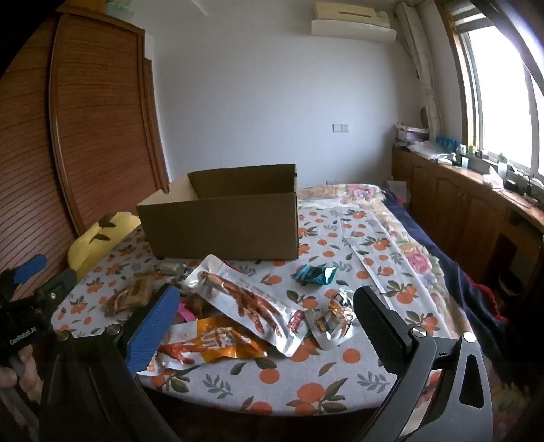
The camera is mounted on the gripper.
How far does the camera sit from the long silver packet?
0.232 meters
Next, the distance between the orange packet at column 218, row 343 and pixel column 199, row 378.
0.049 meters
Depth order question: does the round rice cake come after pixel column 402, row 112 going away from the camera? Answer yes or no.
no round rice cake in this image
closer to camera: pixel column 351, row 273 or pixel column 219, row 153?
pixel column 351, row 273
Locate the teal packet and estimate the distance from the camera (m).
column 315, row 274, 0.306 meters
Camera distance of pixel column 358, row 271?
0.315 meters
